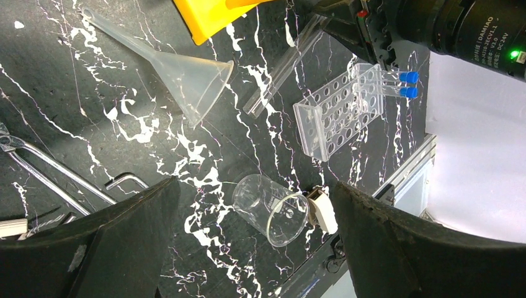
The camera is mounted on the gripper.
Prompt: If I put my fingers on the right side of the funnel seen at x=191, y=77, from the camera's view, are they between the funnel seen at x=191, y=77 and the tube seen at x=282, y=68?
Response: yes

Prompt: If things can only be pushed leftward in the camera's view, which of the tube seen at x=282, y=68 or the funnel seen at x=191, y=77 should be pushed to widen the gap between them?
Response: the funnel

